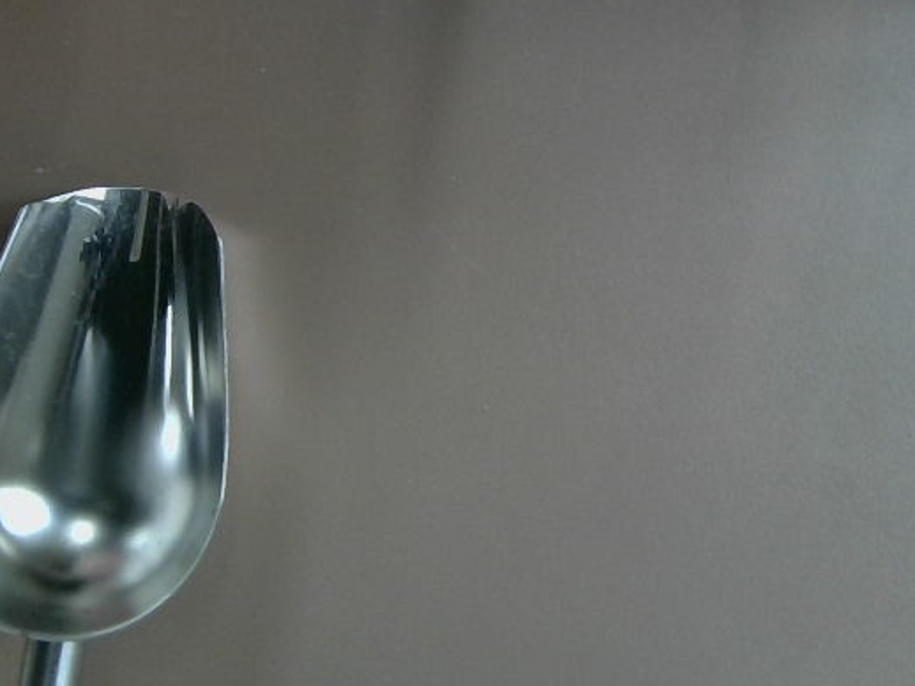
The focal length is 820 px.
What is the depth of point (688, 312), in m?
0.304
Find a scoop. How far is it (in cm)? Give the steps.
Location: (75, 465)
Edge pixels: (21, 633), (166, 197)
Size in the image = √((166 − 21)² + (633 − 197)²) = 459 px
Actual size ≈ 14.6 cm
Depth = focal length × actual size ÷ size in the image = 820 × 14.6 ÷ 459 = 26.1 cm
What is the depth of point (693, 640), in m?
0.309
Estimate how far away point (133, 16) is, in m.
0.295
